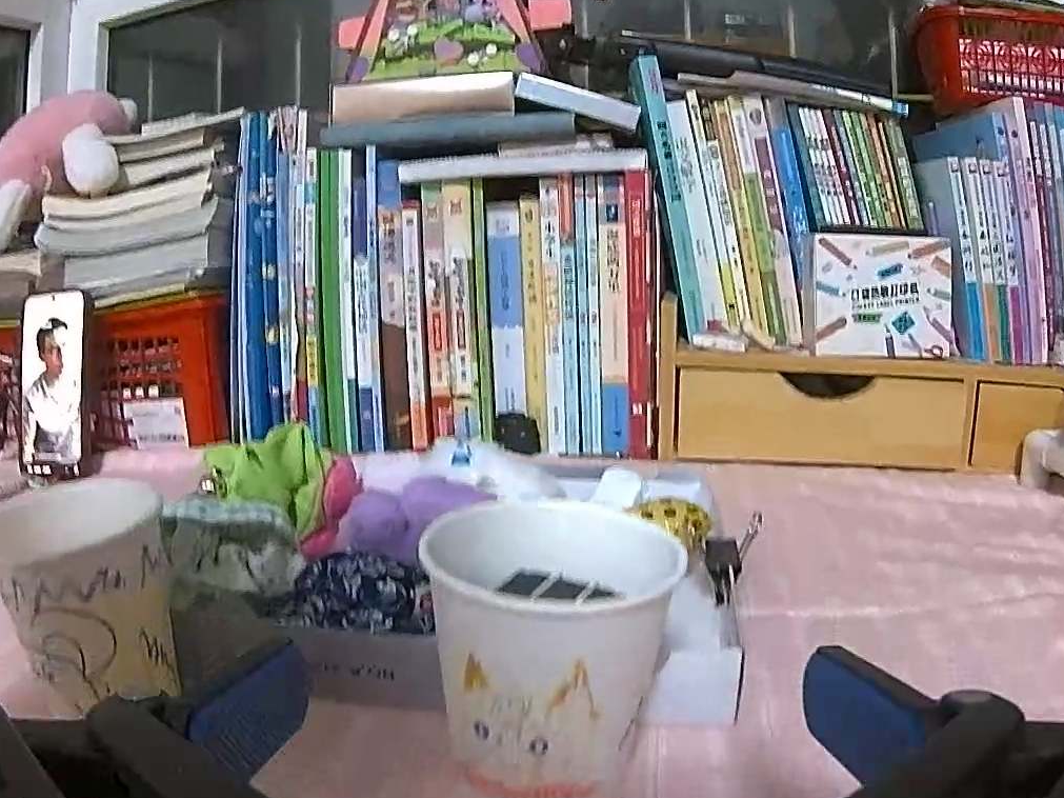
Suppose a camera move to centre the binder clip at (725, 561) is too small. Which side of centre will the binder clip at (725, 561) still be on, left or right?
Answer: Right
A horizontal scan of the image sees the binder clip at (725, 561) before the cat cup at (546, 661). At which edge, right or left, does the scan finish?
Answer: Left
